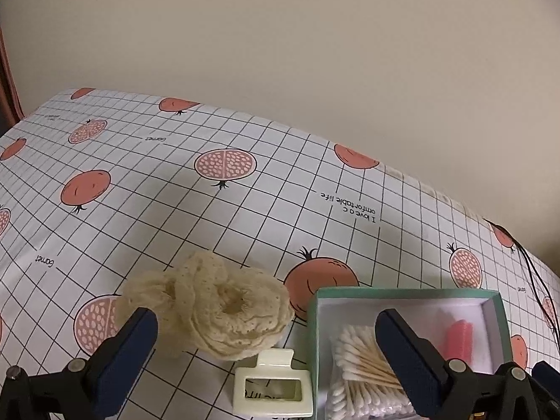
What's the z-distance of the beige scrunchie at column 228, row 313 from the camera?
15.6 cm.
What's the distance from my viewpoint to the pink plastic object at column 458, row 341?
17.3 cm.
